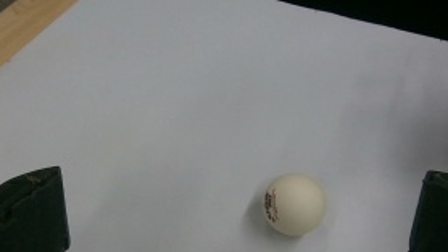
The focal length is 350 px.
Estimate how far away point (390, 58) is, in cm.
33.1
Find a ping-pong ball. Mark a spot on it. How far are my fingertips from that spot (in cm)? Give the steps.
Where the fingertips would meet: at (236, 191), depth ≈ 11.4 cm
Ping-pong ball: at (295, 196), depth ≈ 21.0 cm
Forward = object depth - fingertip depth = 21.0 - 11.4 = 9.6 cm
Right of the fingertips ≈ 4.4 cm
Down from the fingertips ≈ 0.9 cm
Straight-line distance = sqrt(forward^2 + right^2 + down^2) = sqrt(9.6^2 + 4.4^2 + 0.9^2) = 10.6 cm
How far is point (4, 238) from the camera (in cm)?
6.6
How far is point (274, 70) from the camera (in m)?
0.324
